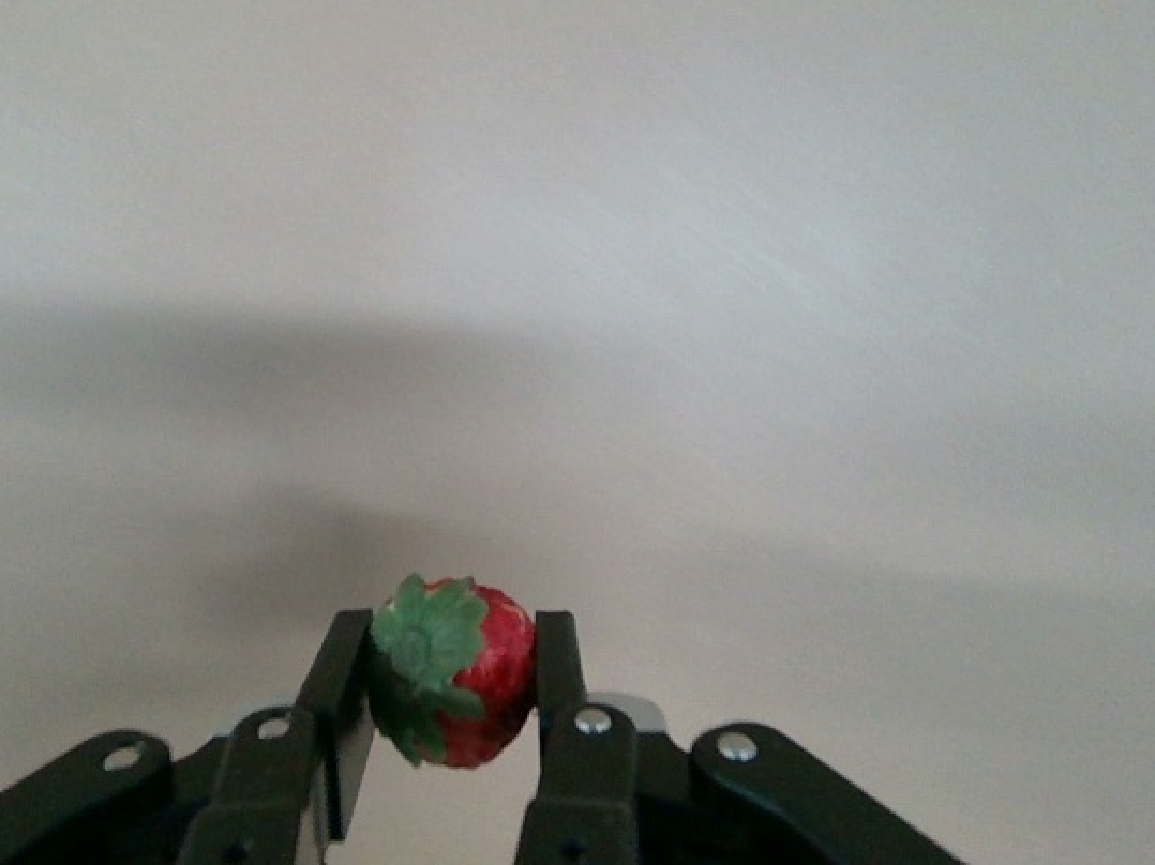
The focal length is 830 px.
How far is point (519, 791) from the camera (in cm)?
26.4
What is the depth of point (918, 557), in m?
0.260
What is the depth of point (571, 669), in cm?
13.6
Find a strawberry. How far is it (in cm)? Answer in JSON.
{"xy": [453, 662], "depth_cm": 13.2}
